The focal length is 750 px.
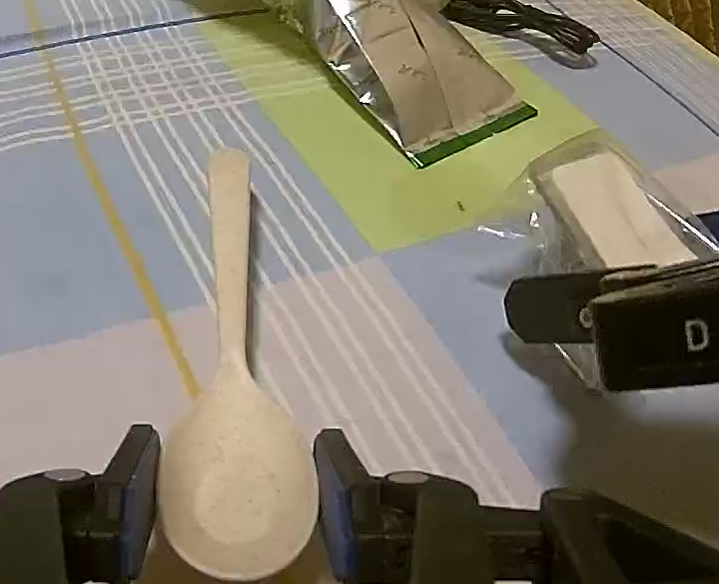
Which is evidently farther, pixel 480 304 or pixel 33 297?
pixel 480 304

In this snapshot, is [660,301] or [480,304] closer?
[660,301]

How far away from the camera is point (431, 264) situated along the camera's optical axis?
0.251 m

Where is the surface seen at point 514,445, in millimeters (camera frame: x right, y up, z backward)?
(45, -44, -207)

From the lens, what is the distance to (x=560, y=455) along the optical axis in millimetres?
207

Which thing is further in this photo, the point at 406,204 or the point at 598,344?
the point at 406,204

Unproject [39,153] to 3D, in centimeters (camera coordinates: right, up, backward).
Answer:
(-11.8, 5.2, -25.5)

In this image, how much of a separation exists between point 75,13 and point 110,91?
0.075 meters

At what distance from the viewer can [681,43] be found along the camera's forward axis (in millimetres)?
437

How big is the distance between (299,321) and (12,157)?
12.7 centimetres

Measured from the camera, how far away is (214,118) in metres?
0.288

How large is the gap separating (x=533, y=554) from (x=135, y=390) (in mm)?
130

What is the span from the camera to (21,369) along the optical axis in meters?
0.191

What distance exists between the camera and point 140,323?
21.1 centimetres

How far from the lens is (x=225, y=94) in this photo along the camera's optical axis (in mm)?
302

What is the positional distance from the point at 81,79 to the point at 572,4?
1.011ft

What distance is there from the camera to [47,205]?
0.238m

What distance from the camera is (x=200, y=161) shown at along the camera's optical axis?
0.268m

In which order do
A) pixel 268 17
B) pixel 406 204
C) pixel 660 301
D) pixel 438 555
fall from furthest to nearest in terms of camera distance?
pixel 268 17, pixel 406 204, pixel 660 301, pixel 438 555

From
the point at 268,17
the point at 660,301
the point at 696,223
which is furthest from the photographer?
the point at 268,17

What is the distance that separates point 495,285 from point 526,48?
0.188m

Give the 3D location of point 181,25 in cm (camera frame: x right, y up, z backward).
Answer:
(-8.3, 12.9, -33.5)

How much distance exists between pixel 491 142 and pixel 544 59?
0.101m
